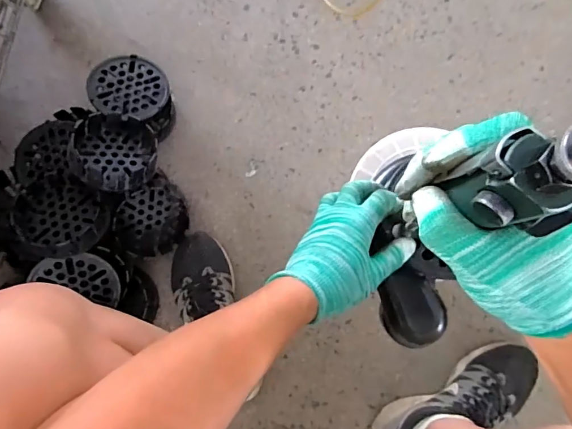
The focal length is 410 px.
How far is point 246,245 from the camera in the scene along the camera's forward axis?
741mm

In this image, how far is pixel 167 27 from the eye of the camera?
0.767 meters

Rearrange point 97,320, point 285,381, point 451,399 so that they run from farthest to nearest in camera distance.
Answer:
point 285,381 → point 451,399 → point 97,320

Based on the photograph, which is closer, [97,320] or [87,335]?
[87,335]

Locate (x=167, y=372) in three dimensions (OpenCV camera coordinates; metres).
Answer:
(-0.070, 0.093, 0.239)

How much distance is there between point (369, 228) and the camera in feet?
1.329

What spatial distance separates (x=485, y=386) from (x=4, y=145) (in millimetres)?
933

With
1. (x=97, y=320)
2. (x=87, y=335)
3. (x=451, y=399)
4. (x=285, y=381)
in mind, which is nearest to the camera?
(x=87, y=335)

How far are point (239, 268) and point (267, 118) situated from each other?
284mm

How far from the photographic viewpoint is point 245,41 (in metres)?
0.770

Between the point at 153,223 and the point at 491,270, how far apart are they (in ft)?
1.886

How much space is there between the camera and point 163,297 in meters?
0.726

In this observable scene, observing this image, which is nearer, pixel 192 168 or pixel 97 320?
pixel 97 320

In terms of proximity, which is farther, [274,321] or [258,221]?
[258,221]

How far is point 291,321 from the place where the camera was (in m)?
0.340

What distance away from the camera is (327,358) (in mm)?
716

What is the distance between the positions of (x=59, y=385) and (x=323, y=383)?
1.775 feet

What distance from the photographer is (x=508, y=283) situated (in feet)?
0.784

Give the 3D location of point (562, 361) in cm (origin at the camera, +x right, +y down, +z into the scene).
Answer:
(16.9, 9.1, 26.0)

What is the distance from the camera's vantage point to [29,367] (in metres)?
0.241

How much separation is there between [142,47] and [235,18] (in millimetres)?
182

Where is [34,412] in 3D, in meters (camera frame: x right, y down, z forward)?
(-0.149, 0.117, 0.238)

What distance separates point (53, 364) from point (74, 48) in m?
0.700
